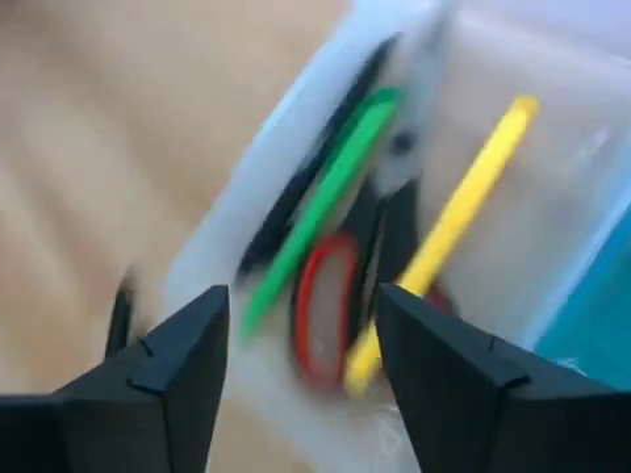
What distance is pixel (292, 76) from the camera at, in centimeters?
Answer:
That's 22.6 cm.
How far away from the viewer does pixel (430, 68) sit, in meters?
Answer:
It's 0.212 m away.
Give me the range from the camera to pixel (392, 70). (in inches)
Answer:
It's 8.4 in away.
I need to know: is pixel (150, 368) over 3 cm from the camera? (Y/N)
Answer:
Y
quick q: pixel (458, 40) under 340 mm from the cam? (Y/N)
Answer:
Y
